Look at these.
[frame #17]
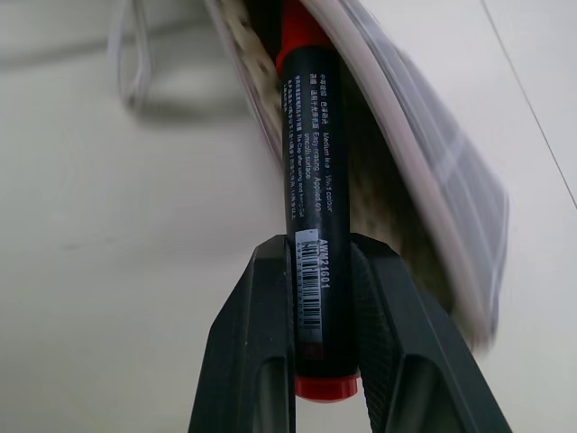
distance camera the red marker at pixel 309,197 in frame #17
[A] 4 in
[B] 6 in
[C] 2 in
[A] 4 in
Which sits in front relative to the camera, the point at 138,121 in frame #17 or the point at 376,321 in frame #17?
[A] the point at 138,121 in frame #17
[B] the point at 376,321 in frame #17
[B] the point at 376,321 in frame #17
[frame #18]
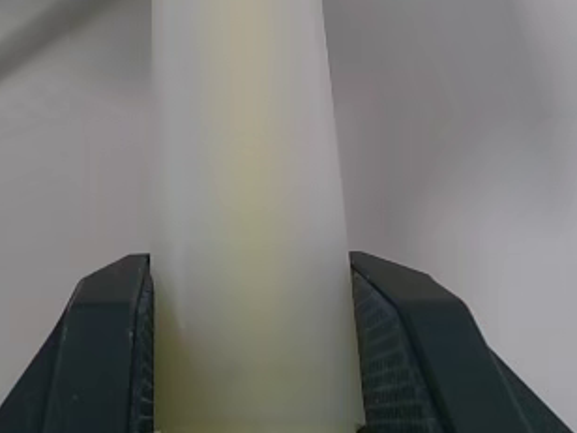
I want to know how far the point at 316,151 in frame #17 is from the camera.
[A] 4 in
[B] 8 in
[A] 4 in
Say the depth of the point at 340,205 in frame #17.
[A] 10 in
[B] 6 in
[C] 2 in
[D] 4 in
[D] 4 in
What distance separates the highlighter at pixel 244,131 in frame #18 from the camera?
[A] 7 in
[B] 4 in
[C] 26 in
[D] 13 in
[B] 4 in
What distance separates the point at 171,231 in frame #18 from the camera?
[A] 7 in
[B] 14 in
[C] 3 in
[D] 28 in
[C] 3 in
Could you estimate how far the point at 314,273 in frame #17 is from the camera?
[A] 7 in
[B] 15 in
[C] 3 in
[C] 3 in
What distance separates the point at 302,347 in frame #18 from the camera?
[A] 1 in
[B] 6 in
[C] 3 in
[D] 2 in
[C] 3 in
